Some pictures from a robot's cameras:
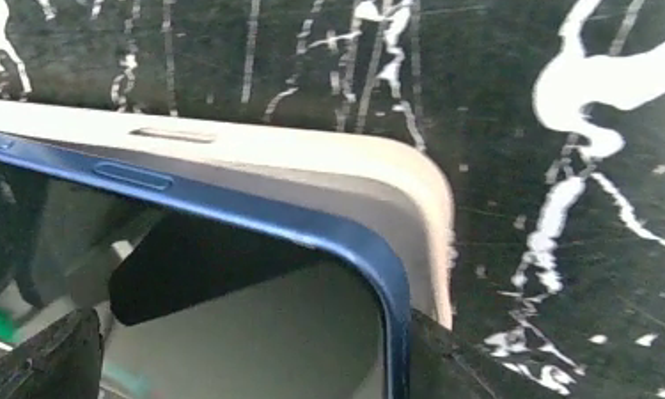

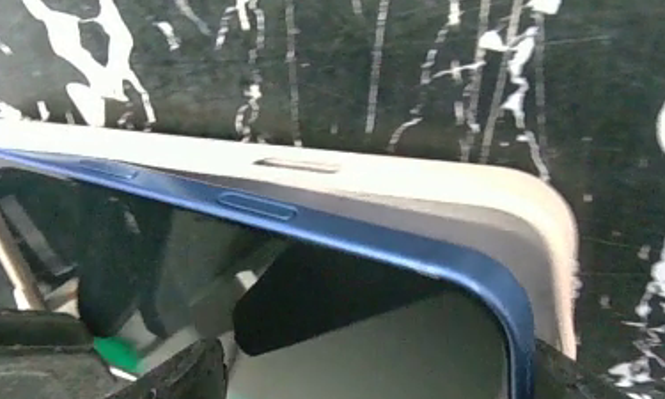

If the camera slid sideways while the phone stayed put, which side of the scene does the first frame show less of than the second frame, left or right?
left

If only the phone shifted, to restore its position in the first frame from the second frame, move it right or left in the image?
left

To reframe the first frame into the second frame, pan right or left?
left

